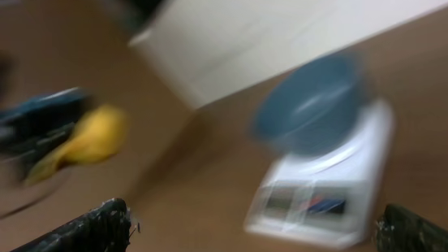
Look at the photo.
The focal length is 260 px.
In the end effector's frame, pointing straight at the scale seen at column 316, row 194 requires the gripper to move down.
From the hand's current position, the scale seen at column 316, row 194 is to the right.
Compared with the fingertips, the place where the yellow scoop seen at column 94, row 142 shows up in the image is higher.
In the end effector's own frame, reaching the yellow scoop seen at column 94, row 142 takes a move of 20.9 centimeters to the left, 9.6 centimeters down and 21.6 centimeters forward.
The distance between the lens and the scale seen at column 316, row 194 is 31.2 centimeters.
